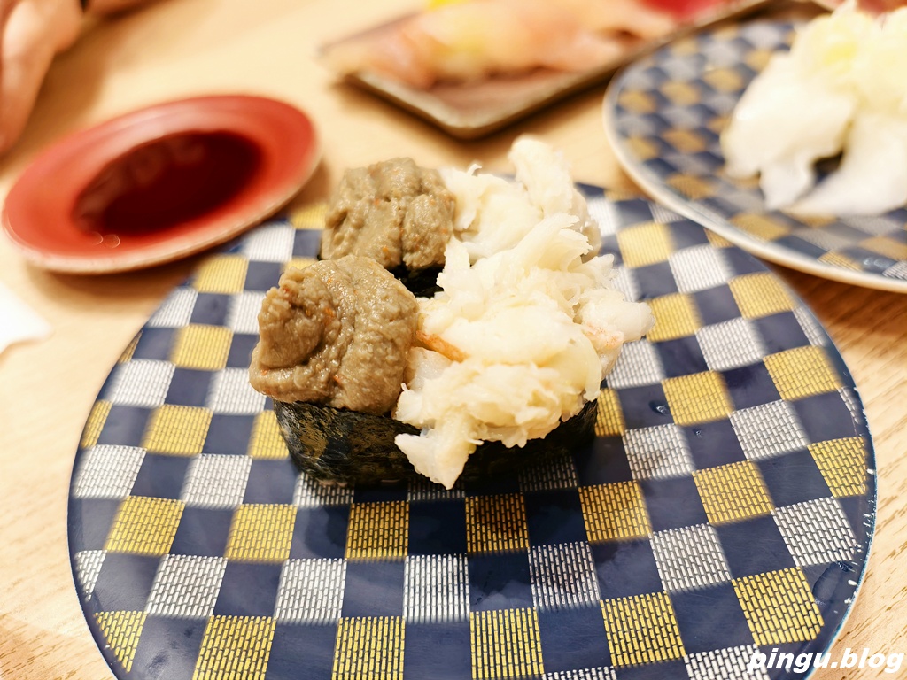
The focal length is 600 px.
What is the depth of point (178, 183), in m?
0.191
